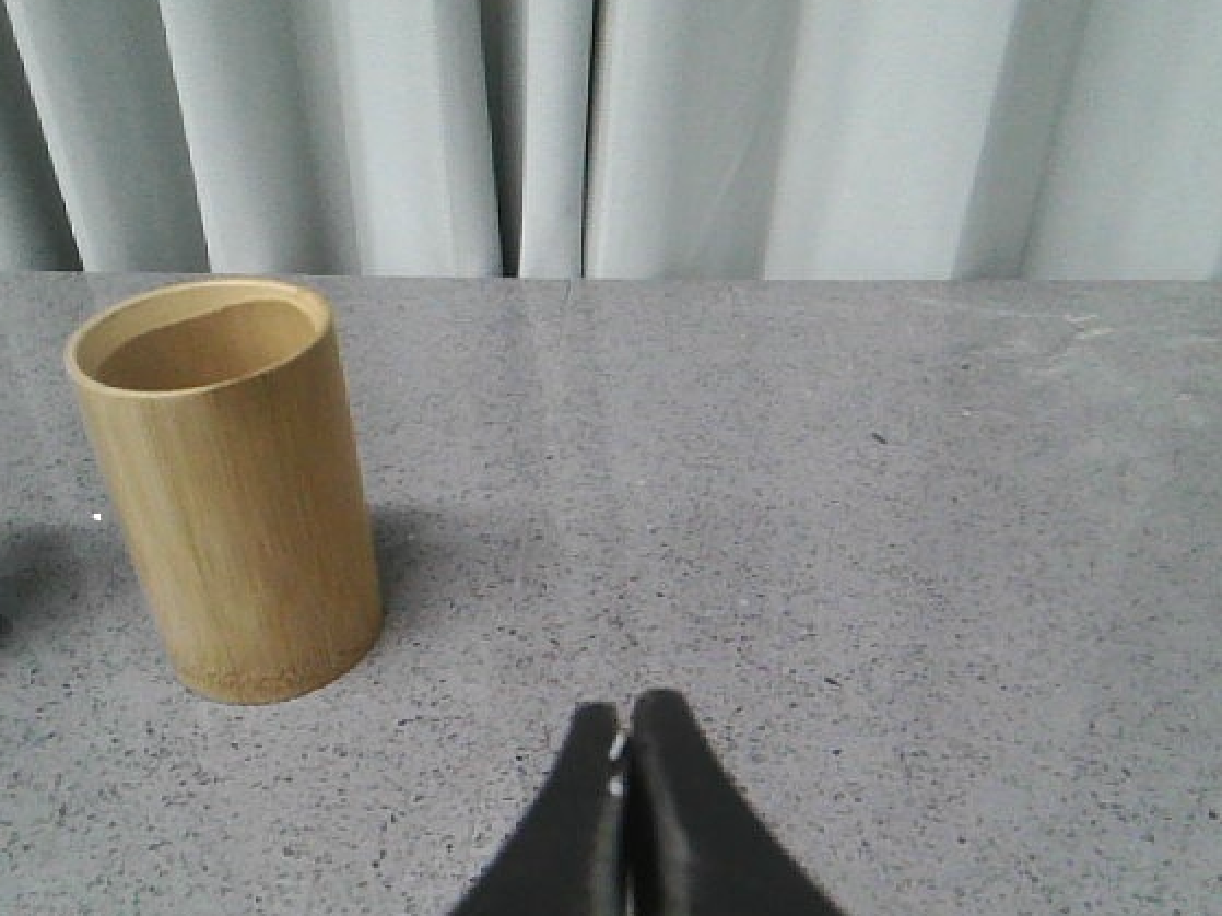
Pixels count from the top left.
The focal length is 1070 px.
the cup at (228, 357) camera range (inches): 15
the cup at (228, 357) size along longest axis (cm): 15
